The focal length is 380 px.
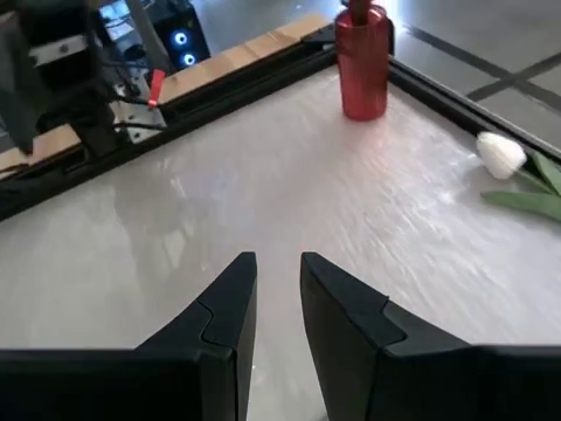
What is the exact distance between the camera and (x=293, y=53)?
57.7cm

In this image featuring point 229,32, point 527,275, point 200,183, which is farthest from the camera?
point 229,32

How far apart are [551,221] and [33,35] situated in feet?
1.32

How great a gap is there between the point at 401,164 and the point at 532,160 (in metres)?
0.11

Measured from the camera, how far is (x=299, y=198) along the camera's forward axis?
39.9cm

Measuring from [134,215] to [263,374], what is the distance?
0.25m

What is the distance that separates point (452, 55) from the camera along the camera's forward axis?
1969mm

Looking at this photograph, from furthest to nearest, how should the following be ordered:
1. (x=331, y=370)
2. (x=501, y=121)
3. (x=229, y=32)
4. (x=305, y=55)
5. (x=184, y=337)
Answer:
(x=229, y=32) → (x=305, y=55) → (x=501, y=121) → (x=331, y=370) → (x=184, y=337)

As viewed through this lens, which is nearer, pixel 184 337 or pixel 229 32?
pixel 184 337

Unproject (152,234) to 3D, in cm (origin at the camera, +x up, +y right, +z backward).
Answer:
(-2.6, -14.1, -40.6)

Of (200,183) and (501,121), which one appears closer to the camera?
(501,121)

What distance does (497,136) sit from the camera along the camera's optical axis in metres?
0.36

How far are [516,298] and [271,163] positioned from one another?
26.8cm

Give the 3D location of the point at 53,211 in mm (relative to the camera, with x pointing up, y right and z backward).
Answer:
(-1, -297, -470)

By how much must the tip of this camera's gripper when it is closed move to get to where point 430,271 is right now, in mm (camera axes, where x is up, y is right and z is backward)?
(-32, 119, -206)

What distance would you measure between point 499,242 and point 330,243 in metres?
0.14

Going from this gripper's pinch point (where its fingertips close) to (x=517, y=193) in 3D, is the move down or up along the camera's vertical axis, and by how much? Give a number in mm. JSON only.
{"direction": "up", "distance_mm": 32}

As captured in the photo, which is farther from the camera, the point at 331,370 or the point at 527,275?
the point at 527,275

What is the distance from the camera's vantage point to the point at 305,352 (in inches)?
11.48

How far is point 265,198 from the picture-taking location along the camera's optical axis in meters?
0.41

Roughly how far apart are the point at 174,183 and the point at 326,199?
18.9cm

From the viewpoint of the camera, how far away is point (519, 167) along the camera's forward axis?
353 mm

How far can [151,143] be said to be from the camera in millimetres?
506

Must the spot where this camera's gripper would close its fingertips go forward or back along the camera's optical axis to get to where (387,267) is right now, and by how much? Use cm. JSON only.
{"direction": "forward", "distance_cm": 21.6}

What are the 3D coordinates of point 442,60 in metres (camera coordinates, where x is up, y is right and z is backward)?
(0.757, 0.811, -1.959)

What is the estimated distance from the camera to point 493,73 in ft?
5.91

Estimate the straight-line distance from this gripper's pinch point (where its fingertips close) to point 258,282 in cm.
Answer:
23.6
